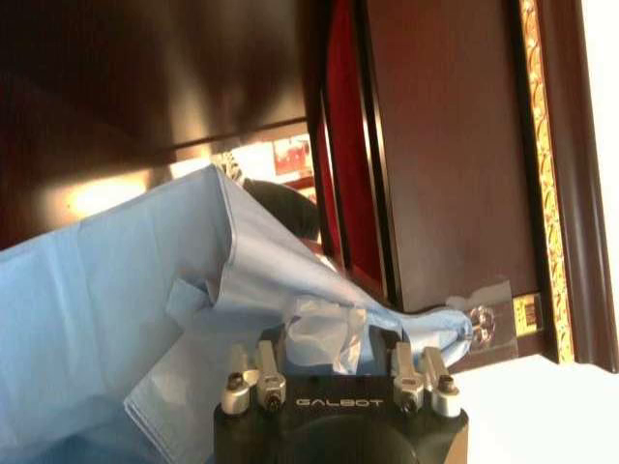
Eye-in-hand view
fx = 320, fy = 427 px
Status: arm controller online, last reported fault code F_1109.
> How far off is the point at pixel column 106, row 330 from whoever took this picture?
248mm.
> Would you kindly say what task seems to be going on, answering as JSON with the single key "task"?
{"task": "handling a piece of light blue fabric-like material"}
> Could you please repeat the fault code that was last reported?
F_1109
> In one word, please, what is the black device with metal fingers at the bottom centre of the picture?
Gripper
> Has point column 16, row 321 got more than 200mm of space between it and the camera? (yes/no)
Yes.
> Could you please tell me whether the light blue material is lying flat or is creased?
Creased and bunched up
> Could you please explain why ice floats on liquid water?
Ice floats because it is less dense than liquid water.
